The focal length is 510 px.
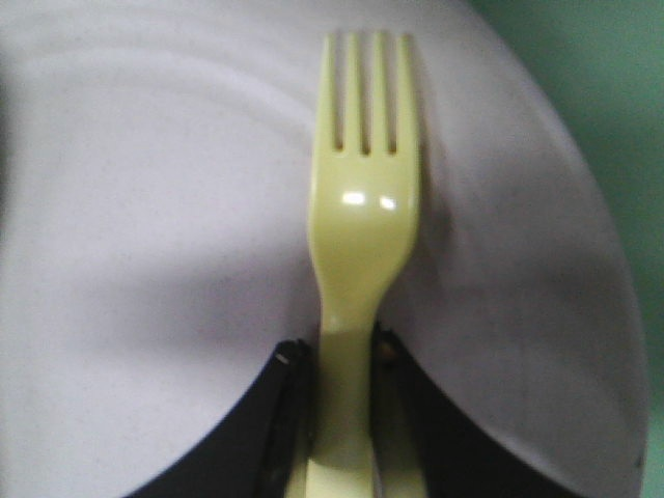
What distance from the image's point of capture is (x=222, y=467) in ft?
0.222

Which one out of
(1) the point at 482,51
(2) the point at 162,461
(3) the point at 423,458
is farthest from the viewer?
(2) the point at 162,461

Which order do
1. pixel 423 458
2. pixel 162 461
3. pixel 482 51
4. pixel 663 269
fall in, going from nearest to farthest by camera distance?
pixel 423 458 → pixel 482 51 → pixel 663 269 → pixel 162 461

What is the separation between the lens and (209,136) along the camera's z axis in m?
0.122

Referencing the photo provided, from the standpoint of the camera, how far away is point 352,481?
0.110 m

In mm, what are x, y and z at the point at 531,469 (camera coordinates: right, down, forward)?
(26, 30, 66)

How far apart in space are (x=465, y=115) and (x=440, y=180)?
0.046 ft

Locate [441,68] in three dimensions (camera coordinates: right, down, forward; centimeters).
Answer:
(2.2, -3.3, 10.0)

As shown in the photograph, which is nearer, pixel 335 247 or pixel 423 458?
pixel 423 458

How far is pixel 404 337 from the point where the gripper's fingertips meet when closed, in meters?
0.017

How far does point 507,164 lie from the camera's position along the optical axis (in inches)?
3.92

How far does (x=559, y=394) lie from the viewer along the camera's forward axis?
0.106 m

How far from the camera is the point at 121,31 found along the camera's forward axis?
119 millimetres

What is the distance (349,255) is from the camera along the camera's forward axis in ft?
0.361

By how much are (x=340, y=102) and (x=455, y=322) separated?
0.055m

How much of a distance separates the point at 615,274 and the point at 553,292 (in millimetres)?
11

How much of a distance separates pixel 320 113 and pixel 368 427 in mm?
68

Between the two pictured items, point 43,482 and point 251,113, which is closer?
point 251,113

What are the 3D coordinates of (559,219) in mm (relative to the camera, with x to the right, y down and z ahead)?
(44, -3, 98)

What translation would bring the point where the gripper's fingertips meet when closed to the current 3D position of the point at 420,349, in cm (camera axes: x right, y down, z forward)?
(1.8, -0.6, 0.1)

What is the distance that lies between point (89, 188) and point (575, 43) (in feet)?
0.385

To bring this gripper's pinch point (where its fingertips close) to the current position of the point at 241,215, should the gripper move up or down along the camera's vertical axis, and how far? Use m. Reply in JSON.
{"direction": "up", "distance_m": 0.037}

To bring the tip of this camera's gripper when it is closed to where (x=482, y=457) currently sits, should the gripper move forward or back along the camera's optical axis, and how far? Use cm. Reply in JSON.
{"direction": "back", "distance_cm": 4.8}

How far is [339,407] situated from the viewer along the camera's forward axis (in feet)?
0.362

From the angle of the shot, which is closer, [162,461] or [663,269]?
[663,269]

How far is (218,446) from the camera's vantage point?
0.240 feet
